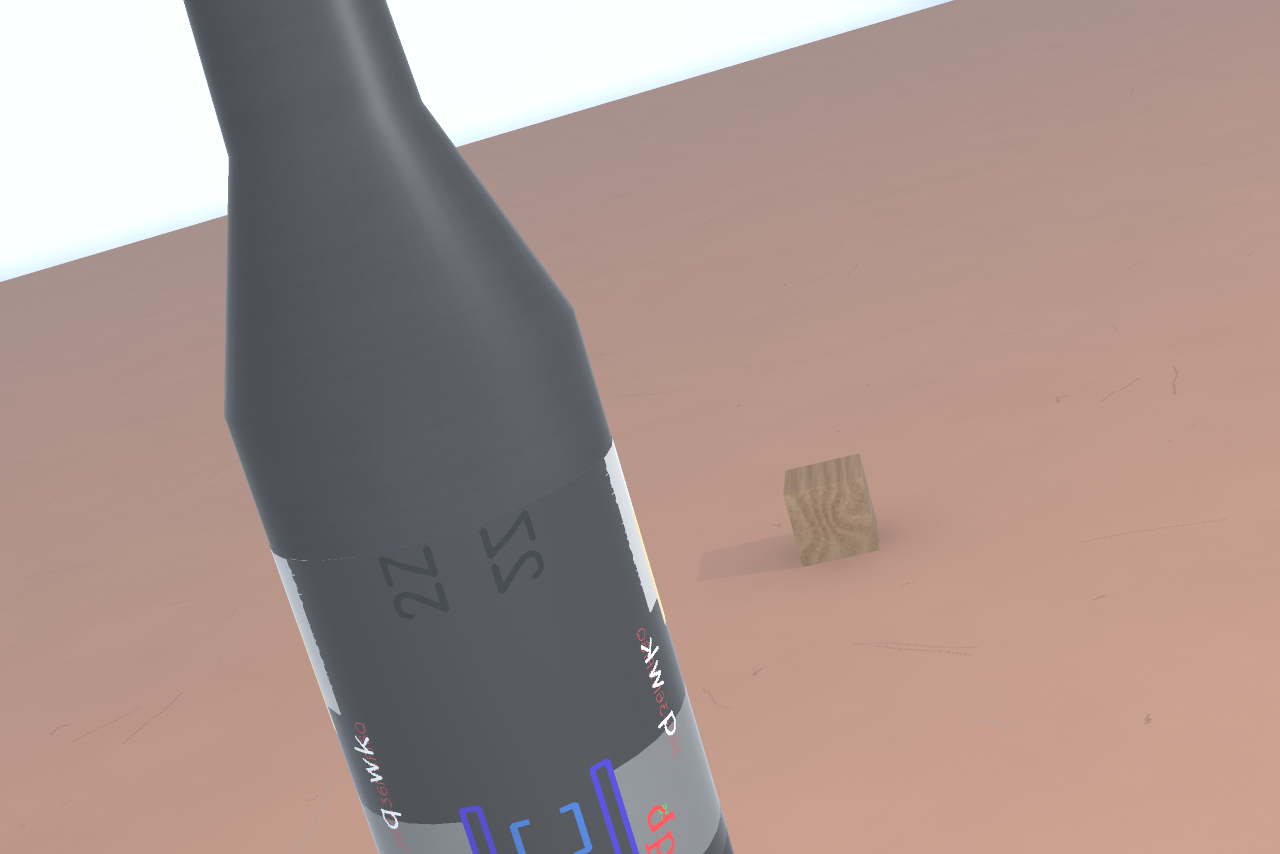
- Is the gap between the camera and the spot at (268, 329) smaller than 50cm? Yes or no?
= yes
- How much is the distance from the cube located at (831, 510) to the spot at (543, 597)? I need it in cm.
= 27.2
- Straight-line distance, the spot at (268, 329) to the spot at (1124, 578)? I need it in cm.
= 27.9
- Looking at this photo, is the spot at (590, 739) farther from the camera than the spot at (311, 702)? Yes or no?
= no
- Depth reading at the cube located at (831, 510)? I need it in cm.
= 51.4
